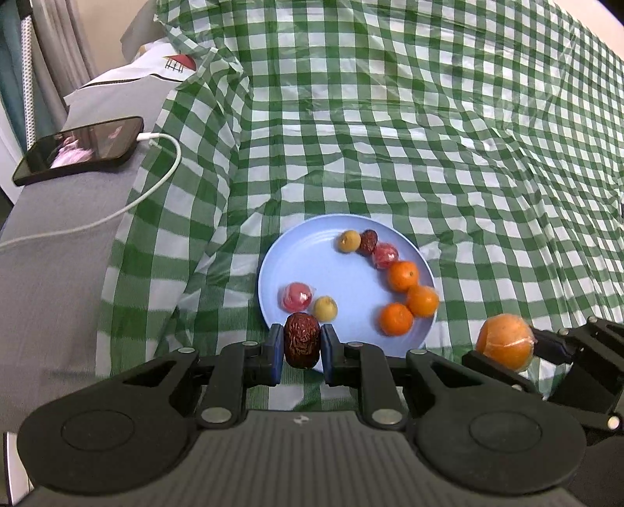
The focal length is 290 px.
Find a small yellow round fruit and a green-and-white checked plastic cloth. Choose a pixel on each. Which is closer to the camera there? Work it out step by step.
Small yellow round fruit: at (348, 241), depth ≈ 34.3 cm
Green-and-white checked plastic cloth: at (428, 156), depth ≈ 47.0 cm
Depths: 34.3 < 47.0
Closer to the camera: small yellow round fruit
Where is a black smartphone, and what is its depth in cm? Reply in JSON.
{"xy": [80, 149], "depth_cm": 21.2}
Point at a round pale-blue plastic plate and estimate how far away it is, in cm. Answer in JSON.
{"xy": [312, 265], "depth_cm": 33.9}
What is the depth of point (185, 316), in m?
0.30
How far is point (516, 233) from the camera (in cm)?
38.5
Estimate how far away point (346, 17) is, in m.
0.42
